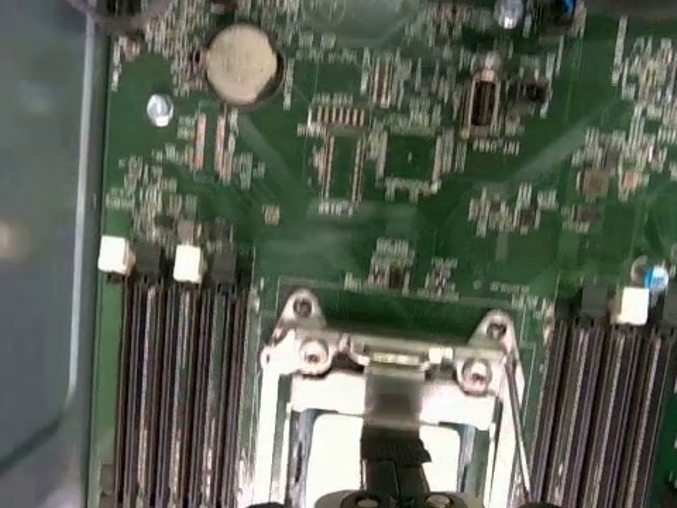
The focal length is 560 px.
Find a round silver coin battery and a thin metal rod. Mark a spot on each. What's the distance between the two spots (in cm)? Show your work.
Round silver coin battery: pixel (243, 65), depth ≈ 15.1 cm
Thin metal rod: pixel (518, 421), depth ≈ 16.1 cm
Gap in the image plane ≈ 12.7 cm
Depth gap = 16.1 - 15.1 = 1.0 cm
Straight-line distance = √(gap in the image plane² + depth gap²) = √(12.7² + 1.0²) = 12.7 cm
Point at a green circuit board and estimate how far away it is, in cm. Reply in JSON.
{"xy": [394, 160], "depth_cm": 15.7}
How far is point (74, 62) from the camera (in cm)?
14.9
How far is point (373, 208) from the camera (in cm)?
15.9
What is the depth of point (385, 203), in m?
0.16
